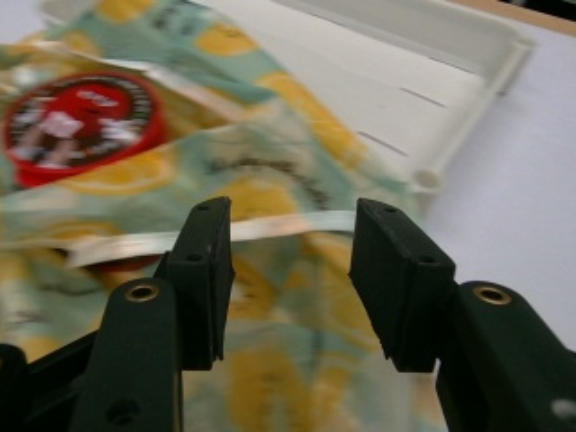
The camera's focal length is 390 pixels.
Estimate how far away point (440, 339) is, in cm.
7.6
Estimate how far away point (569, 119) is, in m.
0.269
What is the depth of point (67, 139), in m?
0.144
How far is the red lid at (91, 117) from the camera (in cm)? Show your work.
Physical span ~ 6.0 cm
Edges: (5, 148), (156, 95)
Span in the image = sqrt((156 - 5)**2 + (148 - 95)**2) = 160 px
Distance = focal length * physical span / span in the image = 390 * 6.0 / 160 = 14.6 cm
